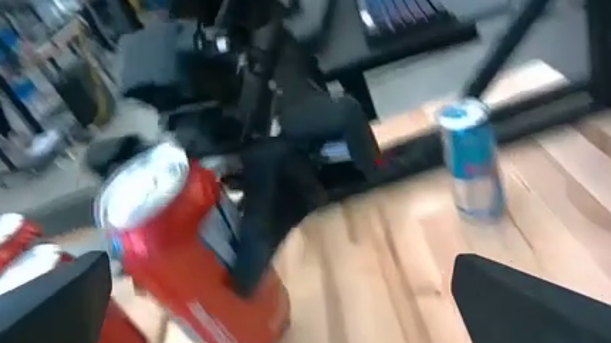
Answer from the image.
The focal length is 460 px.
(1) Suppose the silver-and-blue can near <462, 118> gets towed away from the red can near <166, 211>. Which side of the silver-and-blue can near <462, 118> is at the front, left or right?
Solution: right
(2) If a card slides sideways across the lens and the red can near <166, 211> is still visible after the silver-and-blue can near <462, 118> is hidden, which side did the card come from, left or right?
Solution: right
